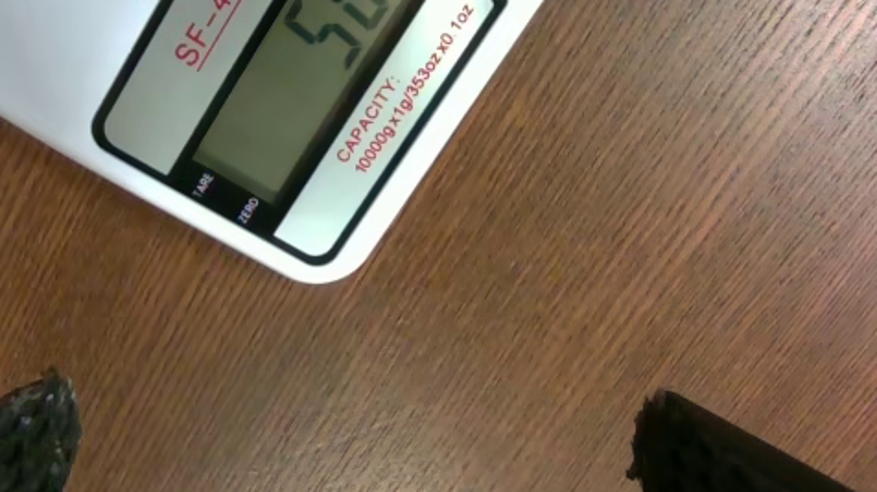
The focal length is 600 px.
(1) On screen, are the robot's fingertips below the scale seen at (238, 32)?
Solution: yes
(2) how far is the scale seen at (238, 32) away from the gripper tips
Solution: 7.4 centimetres
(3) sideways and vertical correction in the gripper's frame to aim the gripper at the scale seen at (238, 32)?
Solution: left by 2.4 centimetres, then up by 5.2 centimetres
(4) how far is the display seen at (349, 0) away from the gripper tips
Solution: 7.7 centimetres
